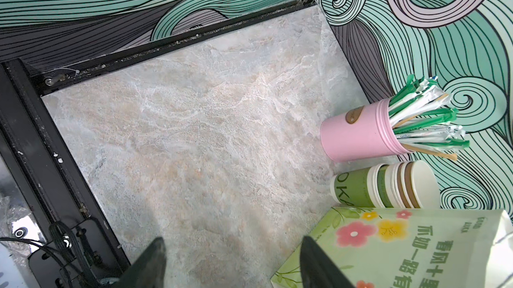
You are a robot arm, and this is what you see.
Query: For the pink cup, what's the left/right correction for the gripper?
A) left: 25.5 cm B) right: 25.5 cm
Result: B
